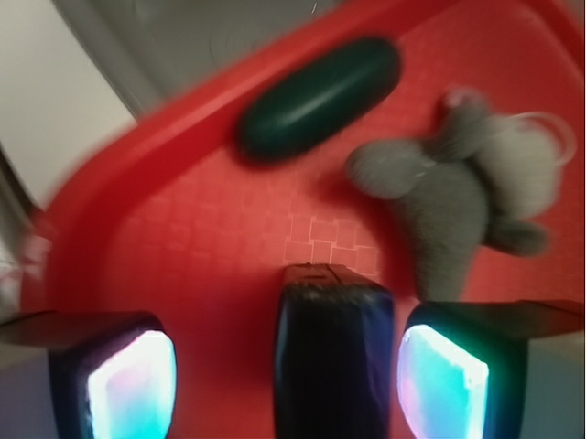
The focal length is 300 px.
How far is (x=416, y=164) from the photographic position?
87mm

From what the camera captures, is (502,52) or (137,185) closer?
(137,185)

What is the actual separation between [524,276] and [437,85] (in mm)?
93

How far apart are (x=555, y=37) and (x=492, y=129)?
0.149m

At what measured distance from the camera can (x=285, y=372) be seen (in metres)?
0.057

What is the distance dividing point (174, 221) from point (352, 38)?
3.68 inches

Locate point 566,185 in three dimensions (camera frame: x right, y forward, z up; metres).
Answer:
(0.146, 0.139, 0.020)

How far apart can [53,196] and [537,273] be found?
19.0 cm

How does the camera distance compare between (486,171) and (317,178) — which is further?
(317,178)

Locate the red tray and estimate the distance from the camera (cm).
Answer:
(192, 248), 10.4 cm

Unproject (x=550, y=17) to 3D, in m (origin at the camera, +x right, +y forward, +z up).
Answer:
(0.159, 0.149, 0.121)

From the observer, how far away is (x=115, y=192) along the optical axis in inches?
3.65

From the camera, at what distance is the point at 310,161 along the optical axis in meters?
0.115

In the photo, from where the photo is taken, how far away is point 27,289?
80 millimetres

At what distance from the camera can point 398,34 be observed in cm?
12.9

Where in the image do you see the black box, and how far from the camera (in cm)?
(334, 362), 5.6 cm

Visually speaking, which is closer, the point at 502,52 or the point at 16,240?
the point at 16,240

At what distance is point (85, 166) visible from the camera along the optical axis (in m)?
0.087

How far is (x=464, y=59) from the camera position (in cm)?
13.5
